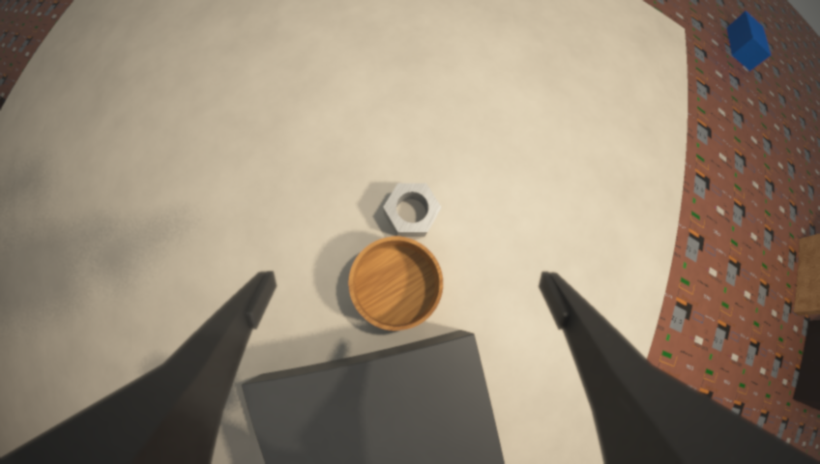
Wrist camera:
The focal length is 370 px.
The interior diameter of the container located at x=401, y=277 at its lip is 62 millimetres.
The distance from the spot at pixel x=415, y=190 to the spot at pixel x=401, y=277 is 68 millimetres.
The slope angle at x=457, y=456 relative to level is 0 degrees.
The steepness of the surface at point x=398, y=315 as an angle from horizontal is 0 degrees.
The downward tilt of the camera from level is 78 degrees.
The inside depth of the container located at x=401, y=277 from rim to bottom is 21 millimetres.
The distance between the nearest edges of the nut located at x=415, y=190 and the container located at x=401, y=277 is 5 millimetres.
